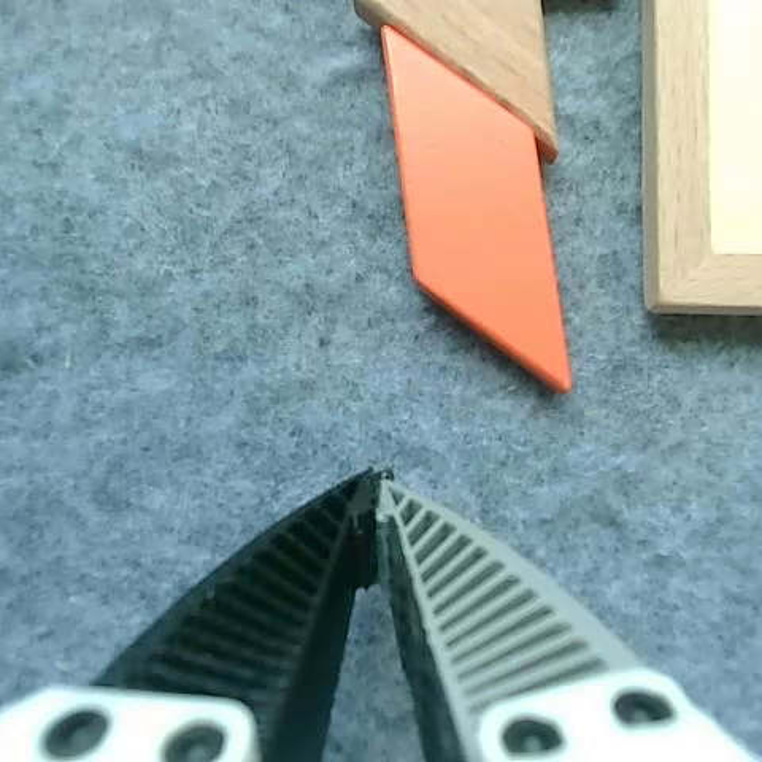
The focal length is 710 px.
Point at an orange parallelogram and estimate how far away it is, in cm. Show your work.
Location: (477, 223)
Edges: (405, 219), (541, 198)
Span in pixels = √((541 − 405)² + (219 − 198)²) = 138 px
Actual span ≈ 2.5 cm
Depth = focal length × actual span / span in pixels = 710 × 2.5 / 138 = 12.9 cm
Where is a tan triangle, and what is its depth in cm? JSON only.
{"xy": [491, 40], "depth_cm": 13.1}
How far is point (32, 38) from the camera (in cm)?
14.1
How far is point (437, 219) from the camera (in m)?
0.128
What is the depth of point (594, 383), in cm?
13.5
